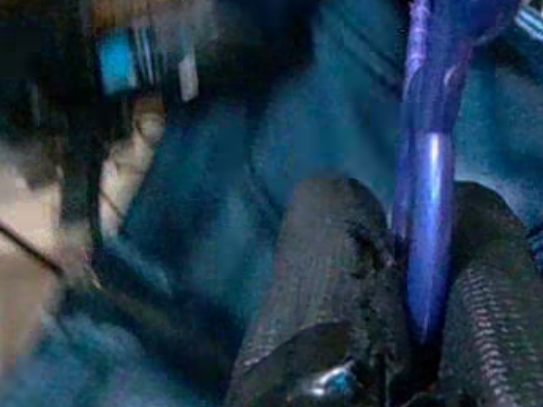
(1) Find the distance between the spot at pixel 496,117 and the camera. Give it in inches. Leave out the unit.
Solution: 4.5
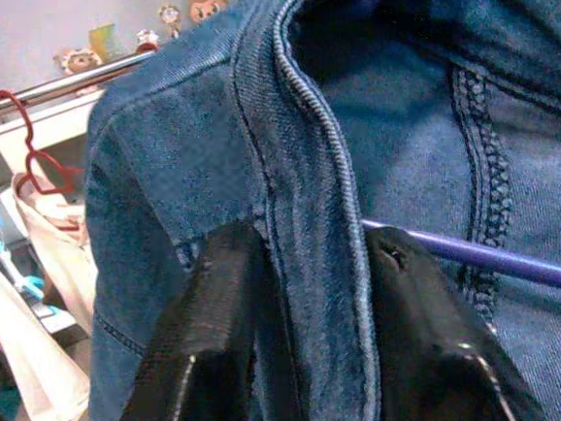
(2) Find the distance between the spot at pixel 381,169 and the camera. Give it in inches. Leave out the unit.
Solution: 4.5
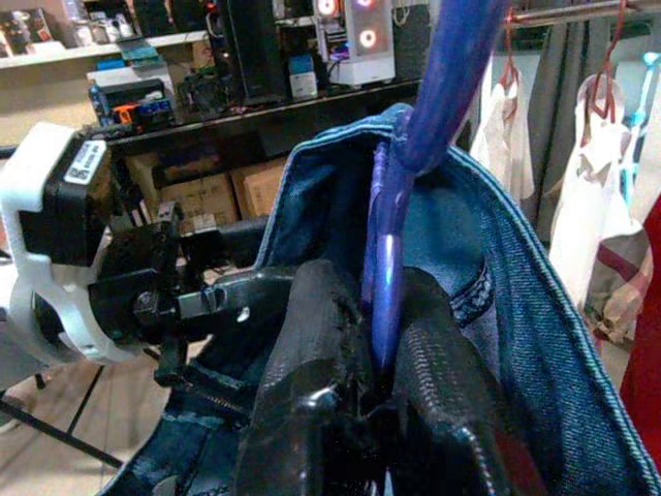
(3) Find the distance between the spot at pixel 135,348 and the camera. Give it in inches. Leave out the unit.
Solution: 7.9
